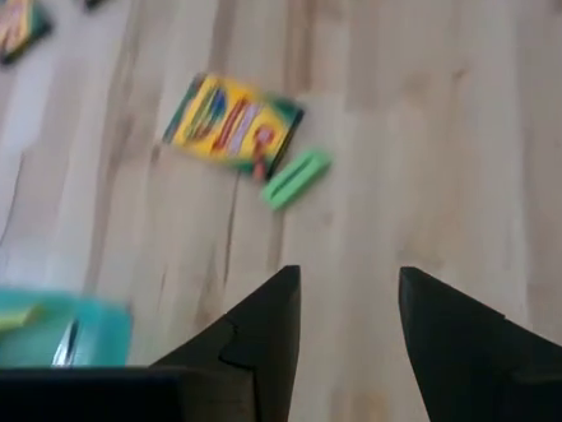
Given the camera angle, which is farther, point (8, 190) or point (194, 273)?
point (8, 190)

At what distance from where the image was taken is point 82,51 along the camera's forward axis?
0.440 metres

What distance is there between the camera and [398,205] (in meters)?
0.309

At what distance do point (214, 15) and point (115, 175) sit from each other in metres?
0.179

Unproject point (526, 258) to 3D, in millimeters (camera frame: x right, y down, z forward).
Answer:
(172, 33, 275)

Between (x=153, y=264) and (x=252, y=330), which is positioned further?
(x=153, y=264)

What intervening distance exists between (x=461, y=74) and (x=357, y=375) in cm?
24.6

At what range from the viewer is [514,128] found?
29.8 cm

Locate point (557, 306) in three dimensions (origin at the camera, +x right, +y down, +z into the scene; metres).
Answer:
(0.186, 0.064, 0.262)

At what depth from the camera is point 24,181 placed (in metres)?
0.416

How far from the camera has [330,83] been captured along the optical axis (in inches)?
13.82

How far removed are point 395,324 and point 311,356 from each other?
0.215 ft

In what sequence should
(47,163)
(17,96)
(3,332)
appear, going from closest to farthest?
(3,332) → (47,163) → (17,96)

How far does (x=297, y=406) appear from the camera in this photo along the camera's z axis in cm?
29.5

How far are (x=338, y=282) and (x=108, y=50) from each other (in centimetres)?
33.0

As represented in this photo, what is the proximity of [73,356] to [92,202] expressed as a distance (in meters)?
0.133

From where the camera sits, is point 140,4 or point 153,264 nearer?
point 153,264

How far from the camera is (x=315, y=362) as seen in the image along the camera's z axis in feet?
0.979

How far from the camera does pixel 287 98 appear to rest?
1.178 feet

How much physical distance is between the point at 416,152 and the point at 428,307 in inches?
10.04

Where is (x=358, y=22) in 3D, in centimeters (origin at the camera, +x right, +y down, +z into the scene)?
(6.9, -16.6, 35.8)

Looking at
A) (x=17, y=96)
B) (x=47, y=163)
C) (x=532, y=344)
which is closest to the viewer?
(x=532, y=344)

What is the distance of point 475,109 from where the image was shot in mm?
310
